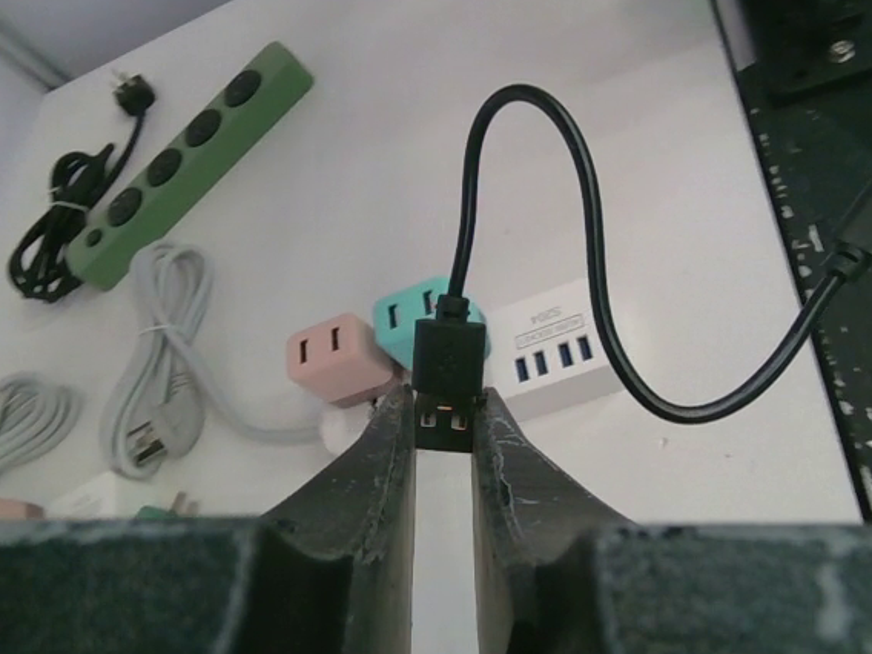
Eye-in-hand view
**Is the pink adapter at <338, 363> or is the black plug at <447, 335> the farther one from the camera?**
pink adapter

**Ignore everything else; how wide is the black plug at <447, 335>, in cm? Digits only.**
1.4

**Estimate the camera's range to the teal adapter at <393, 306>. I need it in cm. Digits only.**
30.4

